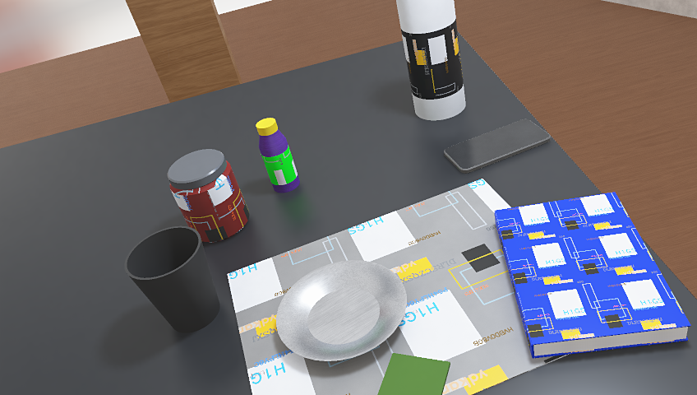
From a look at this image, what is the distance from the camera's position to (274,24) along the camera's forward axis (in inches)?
170.10

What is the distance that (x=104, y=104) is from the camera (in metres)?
3.78

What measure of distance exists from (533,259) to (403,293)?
0.15 metres

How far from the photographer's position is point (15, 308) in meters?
0.84

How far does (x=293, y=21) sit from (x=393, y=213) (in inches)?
145.80

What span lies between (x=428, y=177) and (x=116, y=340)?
478 mm

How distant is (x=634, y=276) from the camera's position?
62.1 centimetres

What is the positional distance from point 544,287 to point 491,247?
4.27 inches

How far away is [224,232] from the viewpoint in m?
0.85

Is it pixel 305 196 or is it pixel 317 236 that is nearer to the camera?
pixel 317 236

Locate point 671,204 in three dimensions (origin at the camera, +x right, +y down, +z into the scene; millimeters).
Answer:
(1067, 23, 1967)

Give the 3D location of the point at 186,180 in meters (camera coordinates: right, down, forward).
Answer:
(-0.218, -0.023, 0.804)

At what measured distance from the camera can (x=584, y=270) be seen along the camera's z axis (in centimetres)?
64.2

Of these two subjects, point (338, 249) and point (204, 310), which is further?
point (338, 249)

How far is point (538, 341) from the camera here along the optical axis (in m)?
0.58

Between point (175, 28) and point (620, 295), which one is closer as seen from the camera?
point (620, 295)

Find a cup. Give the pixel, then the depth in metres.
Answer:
[178,287], 0.676 metres

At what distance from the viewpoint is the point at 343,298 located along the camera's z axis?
711 mm

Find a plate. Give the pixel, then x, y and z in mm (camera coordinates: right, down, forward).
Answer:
[341, 310], at (-8, 132, 696)
